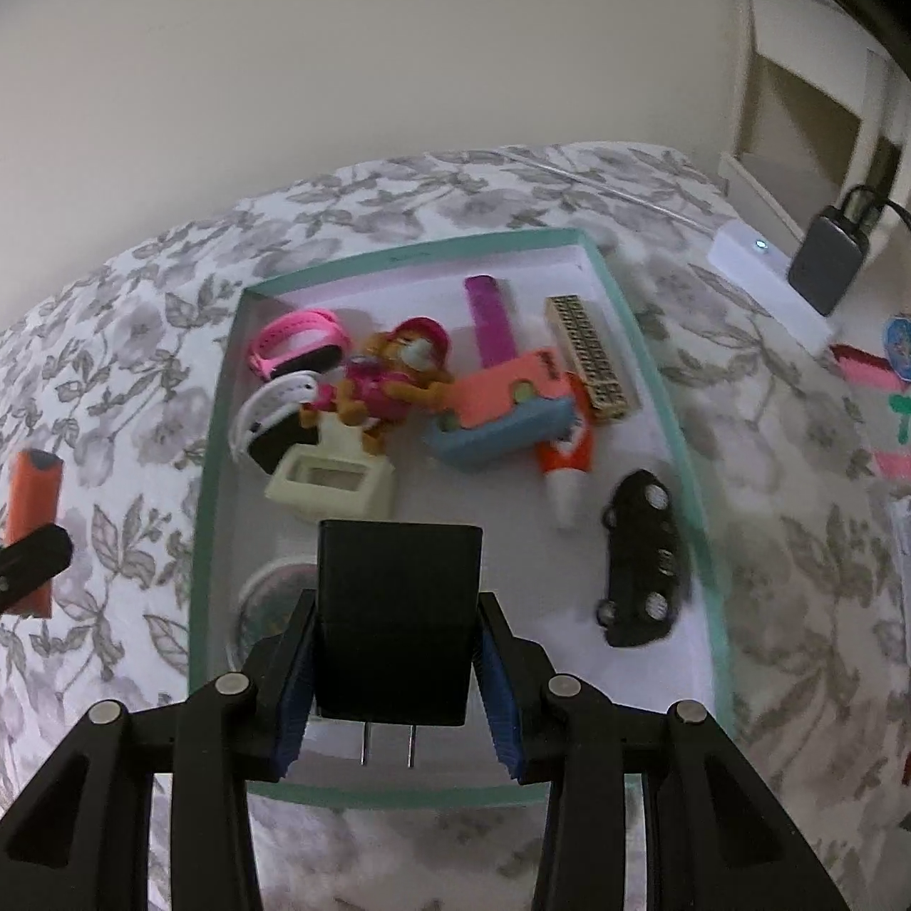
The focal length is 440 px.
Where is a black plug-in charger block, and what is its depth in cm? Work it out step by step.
Location: (398, 587)
Edge pixels: (319, 620), (477, 626)
Span in the image = sqrt((477 - 319)^2 + (626 - 620)^2) = 158 px
Actual span: about 3.9 cm
Distance = focal length * actual span / span in the image = 440 * 3.9 / 158 = 10.9 cm
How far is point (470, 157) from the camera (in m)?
0.333
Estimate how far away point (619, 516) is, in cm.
17.6
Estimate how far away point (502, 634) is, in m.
0.098
